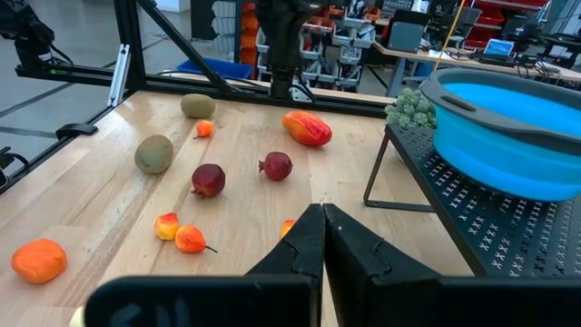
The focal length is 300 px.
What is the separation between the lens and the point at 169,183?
0.449m

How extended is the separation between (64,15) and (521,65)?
18.702ft

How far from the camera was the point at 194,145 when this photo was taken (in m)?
0.548

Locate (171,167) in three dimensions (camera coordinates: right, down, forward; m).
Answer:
(-0.199, 0.003, 0.484)

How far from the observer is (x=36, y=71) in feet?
2.316

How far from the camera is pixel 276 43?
2.080ft

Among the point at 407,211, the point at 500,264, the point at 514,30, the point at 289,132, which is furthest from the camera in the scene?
the point at 514,30

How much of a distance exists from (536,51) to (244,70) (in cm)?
279.0

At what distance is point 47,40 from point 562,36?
6.105 m

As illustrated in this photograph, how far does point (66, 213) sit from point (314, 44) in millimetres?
2217

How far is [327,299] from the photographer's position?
32.1 centimetres

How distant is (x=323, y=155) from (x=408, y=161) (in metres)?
0.258

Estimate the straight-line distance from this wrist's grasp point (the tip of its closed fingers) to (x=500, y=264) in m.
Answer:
0.179

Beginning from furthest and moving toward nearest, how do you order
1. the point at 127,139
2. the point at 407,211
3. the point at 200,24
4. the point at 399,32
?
the point at 200,24, the point at 399,32, the point at 127,139, the point at 407,211

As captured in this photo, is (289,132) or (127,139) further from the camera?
(289,132)

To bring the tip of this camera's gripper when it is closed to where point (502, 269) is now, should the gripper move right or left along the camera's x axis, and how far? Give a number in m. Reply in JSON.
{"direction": "right", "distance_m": 0.137}

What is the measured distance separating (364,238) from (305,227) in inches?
0.64

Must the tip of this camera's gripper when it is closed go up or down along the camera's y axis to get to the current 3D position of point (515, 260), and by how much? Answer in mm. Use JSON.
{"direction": "down", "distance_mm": 51}

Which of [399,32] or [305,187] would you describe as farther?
[399,32]

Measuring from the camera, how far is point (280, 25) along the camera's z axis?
0.588 metres

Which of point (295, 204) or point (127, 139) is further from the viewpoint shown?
point (127, 139)

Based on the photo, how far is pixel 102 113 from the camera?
608 mm

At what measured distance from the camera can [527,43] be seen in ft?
8.679

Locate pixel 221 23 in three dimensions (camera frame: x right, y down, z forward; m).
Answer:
(-0.611, -1.246, 2.559)

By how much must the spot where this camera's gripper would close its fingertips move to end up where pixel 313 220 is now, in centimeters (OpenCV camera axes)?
(-0.4, -0.2, -2.2)

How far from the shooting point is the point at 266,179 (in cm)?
49.0

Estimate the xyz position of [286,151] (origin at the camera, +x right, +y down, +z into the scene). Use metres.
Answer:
(-0.010, -0.028, 0.576)
